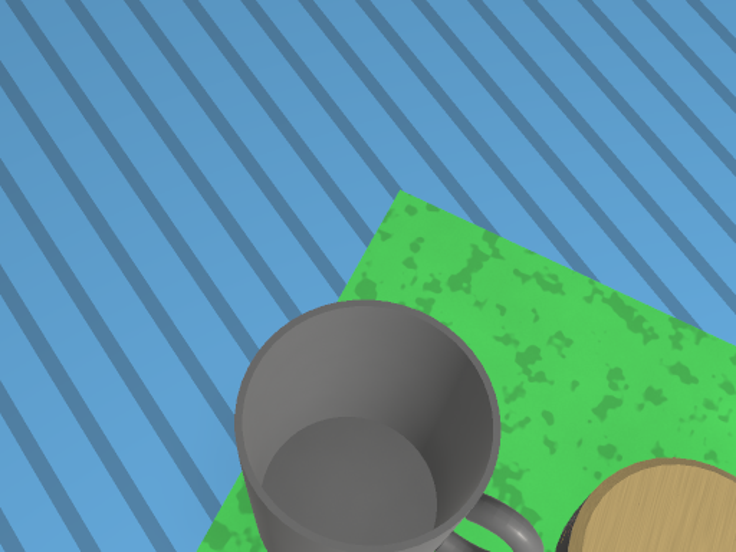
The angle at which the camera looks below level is 63 degrees.
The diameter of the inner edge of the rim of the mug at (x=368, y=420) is 7.9cm.
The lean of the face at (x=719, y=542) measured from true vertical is 90 degrees.
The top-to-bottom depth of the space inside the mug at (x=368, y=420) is 9.1cm.
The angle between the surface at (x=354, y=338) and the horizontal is 87 degrees.
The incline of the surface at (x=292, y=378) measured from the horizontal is 86 degrees.
